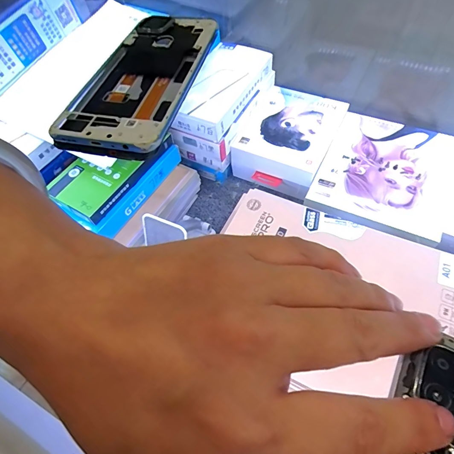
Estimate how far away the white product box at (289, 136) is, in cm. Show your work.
Edges: (306, 93), (261, 186)
Physical size across the line of sight ≈ 17.2 cm
Size in pixels = sqrt((306 - 261)^2 + (186 - 93)^2) = 103 px
Focal length ≈ 320 px
Distance = focal length * physical size / size in pixels = 320 * 17.2 / 103 = 53.4 cm
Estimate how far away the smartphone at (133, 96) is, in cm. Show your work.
Edges: (205, 19), (89, 153)
Physical size across the line of sight ≈ 13.3 cm
Size in pixels = sqrt((205 - 89)^2 + (153 - 19)^2) = 177 px
Distance = focal length * physical size / size in pixels = 320 * 13.3 / 177 = 24.0 cm
